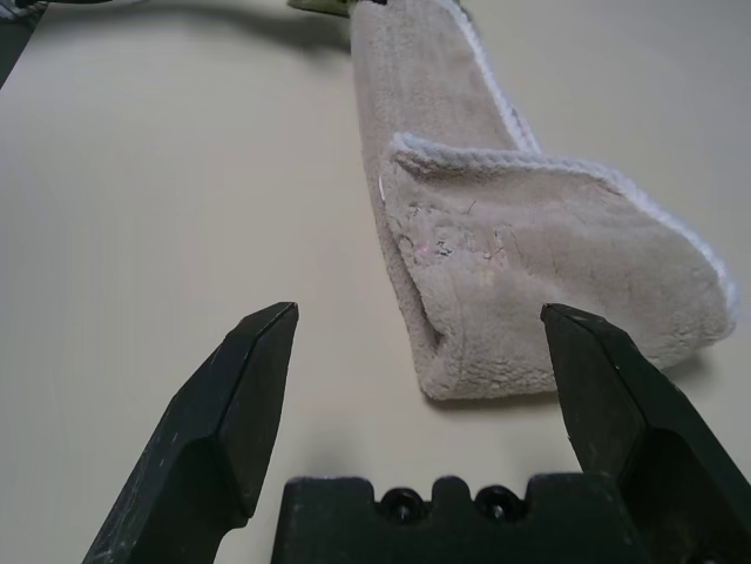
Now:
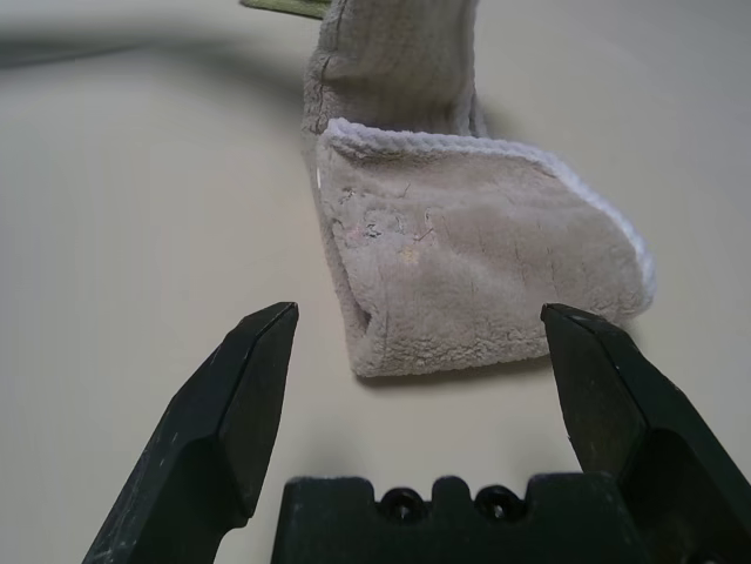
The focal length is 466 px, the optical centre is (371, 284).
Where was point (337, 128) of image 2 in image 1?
[402, 142]
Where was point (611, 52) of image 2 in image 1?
[666, 62]
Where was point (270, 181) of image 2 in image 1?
[330, 196]
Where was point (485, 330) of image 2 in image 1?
hidden
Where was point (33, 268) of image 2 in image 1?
[107, 282]
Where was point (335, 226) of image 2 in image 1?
[402, 242]
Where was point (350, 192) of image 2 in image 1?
[416, 207]
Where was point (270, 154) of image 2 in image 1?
[329, 169]
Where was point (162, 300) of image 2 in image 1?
[231, 316]
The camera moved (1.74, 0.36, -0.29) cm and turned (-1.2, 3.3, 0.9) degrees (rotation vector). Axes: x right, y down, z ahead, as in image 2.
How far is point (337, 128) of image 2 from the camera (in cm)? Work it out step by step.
Same point in image 1: (402, 142)
Lens distortion: small
Without the rotation = (402, 142) rotated by (1.2, -3.3, -0.9) degrees = (373, 131)
Parallax in x = 373 - 337 = 36 px
Pixels from centre = 373 - 371 = 2 px
Depth = (focal length * move right - pixels from centre * move ahead) / parallax = (466 * 1.74 - 2 * (-0.29)) / 36 = (810.84 - (-0.58)) / 36 = 811.42 / 36 = 22.5 cm
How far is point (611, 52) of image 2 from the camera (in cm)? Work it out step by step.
Same point in image 1: (666, 62)
Lens distortion: small
Without the rotation = (666, 62) rotated by (1.2, -3.3, -0.9) degrees = (629, 53)
Parallax in x = 629 - 611 = 18 px
Pixels from centre = 629 - 371 = 258 px
Depth = (focal length * move right - pixels from centre * move ahead) / parallax = (466 * 1.74 - 258 * (-0.29)) / 18 = (810.84 - (-74.82)) / 18 = 885.66 / 18 = 49.2 cm
